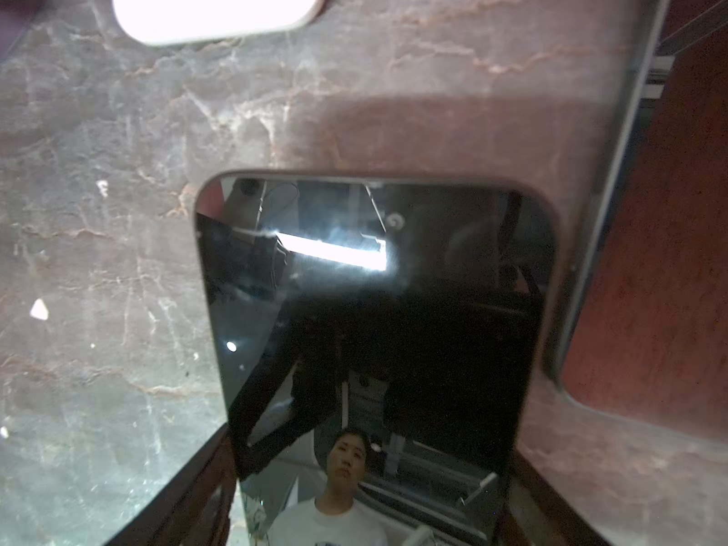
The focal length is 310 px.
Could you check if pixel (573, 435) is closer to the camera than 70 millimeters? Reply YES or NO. NO
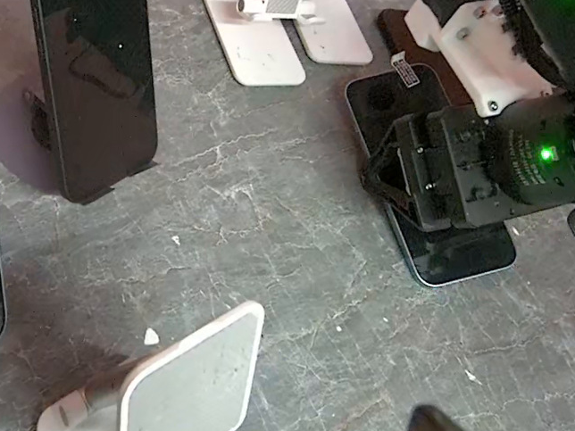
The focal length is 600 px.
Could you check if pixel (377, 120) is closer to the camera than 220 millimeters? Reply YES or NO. NO
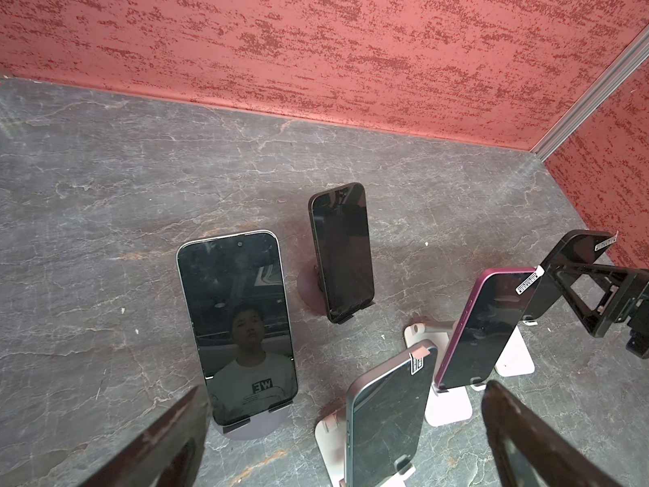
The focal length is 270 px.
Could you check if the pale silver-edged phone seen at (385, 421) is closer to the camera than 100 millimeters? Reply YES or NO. NO
